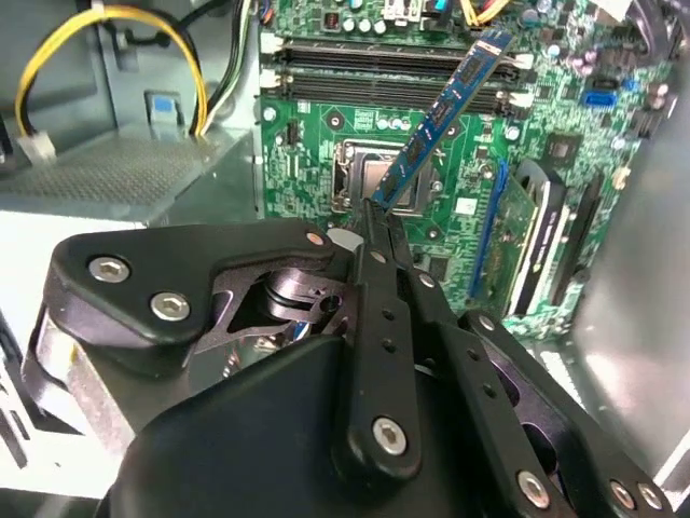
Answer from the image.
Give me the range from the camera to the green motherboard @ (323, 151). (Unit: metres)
0.291
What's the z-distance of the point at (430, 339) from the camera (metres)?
0.105
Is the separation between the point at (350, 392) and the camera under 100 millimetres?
Yes.
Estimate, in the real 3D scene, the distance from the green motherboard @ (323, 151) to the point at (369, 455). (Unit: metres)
0.251
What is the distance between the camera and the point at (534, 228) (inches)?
9.0
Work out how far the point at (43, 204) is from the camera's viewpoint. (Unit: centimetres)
17.8
